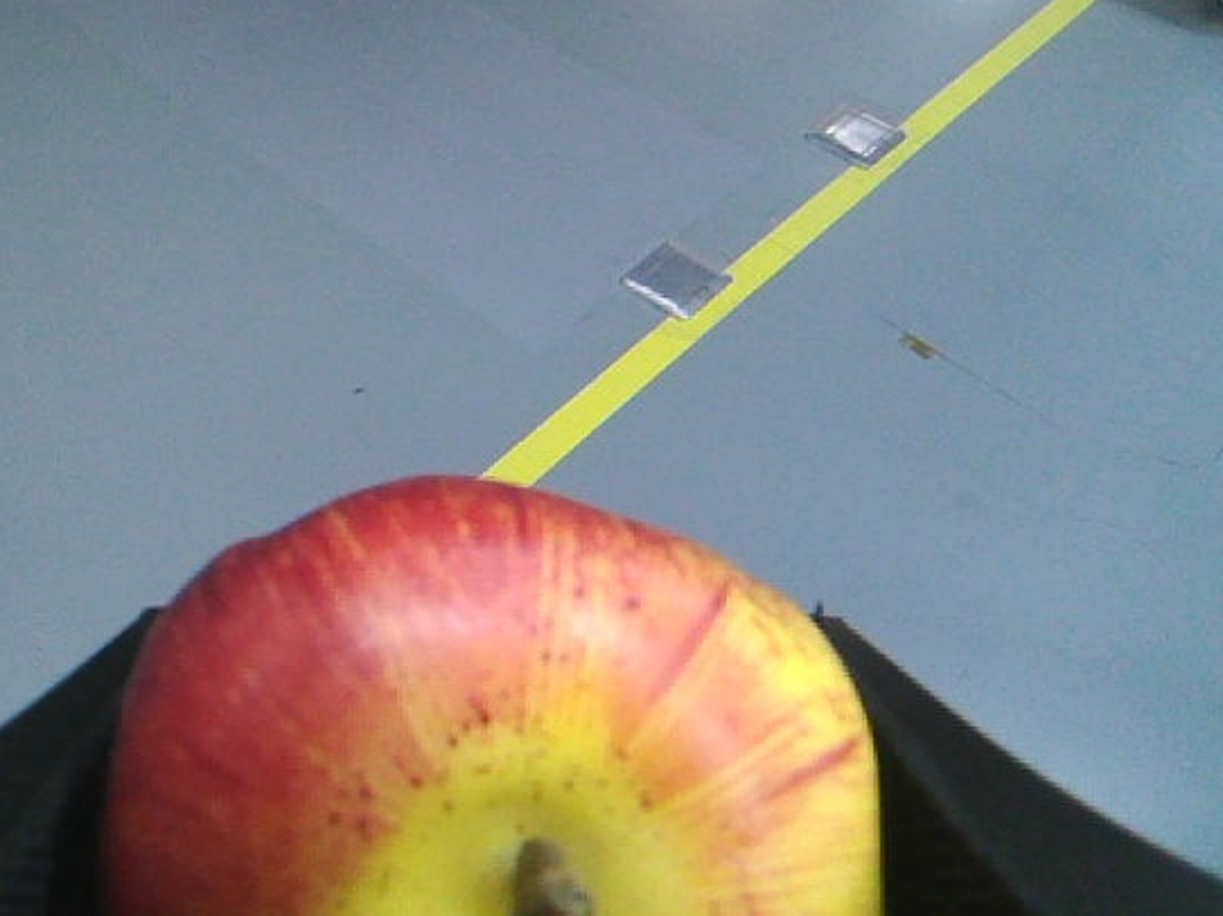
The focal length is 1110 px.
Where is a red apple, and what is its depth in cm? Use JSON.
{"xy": [463, 732], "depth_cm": 8.8}
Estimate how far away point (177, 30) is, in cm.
200.3
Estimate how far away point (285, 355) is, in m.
1.511
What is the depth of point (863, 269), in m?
1.596
